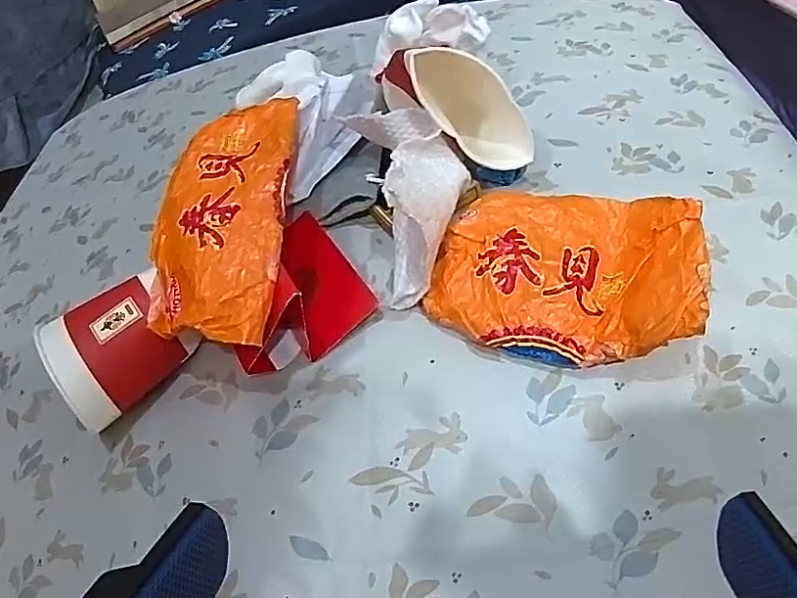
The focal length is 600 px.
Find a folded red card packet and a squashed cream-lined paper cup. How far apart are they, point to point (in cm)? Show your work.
Folded red card packet: at (320, 288), depth ≈ 30.6 cm
Squashed cream-lined paper cup: at (476, 107), depth ≈ 29.3 cm
Difference across the image ≈ 12.3 cm
Depth difference = 30.6 − 29.3 = 1.3 cm
Total distance = √(difference across the image² + depth difference²) = √(12.3² + 1.3²) = 12.4 cm
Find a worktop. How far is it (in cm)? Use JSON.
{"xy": [466, 474], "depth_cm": 24.0}
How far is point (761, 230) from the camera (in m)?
0.296
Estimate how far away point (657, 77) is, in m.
0.405
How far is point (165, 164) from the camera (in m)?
0.429
